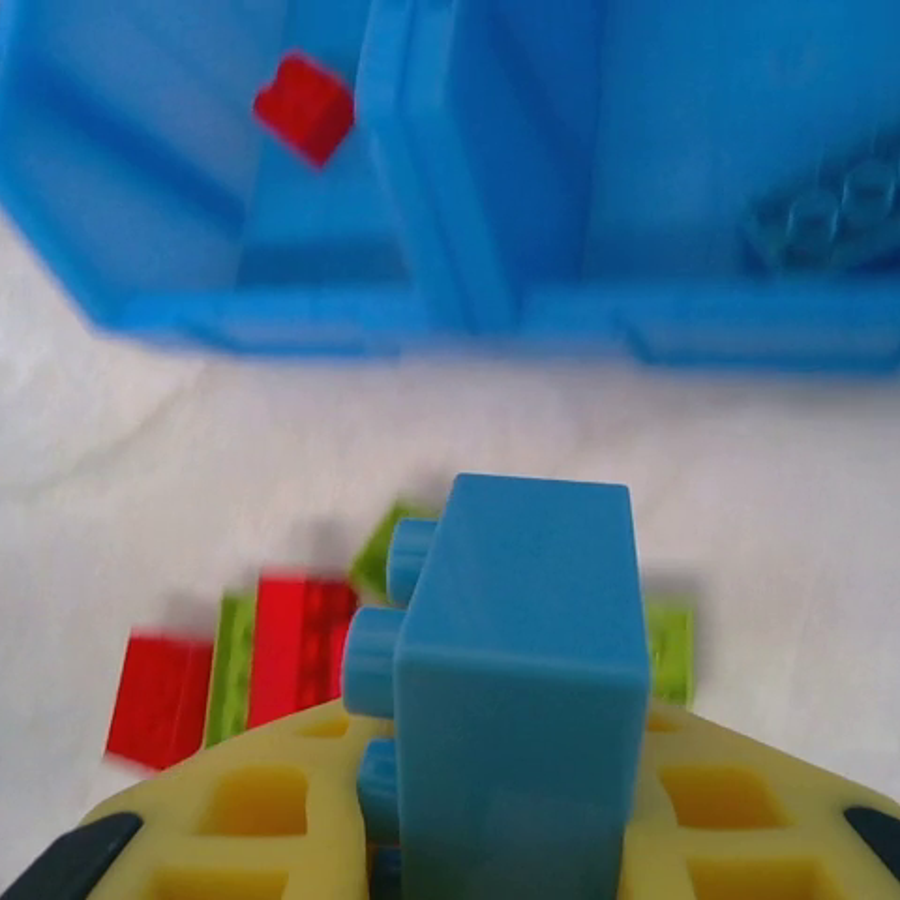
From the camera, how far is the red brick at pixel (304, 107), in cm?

29.3 cm

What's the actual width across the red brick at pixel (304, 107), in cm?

3.6 cm

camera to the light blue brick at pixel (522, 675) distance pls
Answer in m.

0.055 m

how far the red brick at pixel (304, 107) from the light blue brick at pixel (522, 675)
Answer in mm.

293 mm

